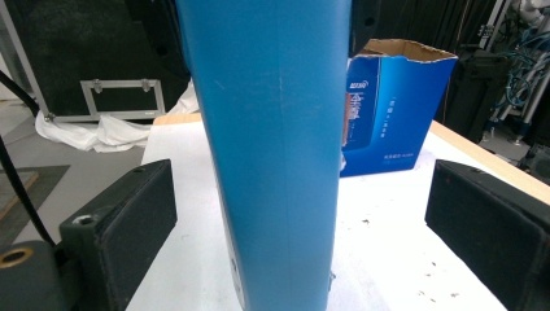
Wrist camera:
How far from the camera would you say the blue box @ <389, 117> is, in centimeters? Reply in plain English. The range from the camera to the blue box @ <389, 117> is 35 centimeters.
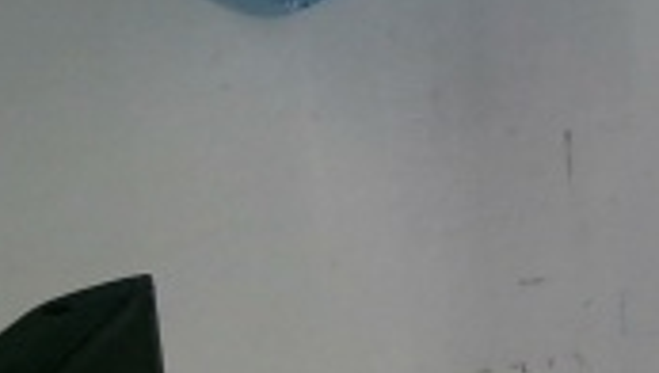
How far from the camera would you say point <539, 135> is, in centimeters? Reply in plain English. The range from the camera to point <539, 135> is 24 centimeters.
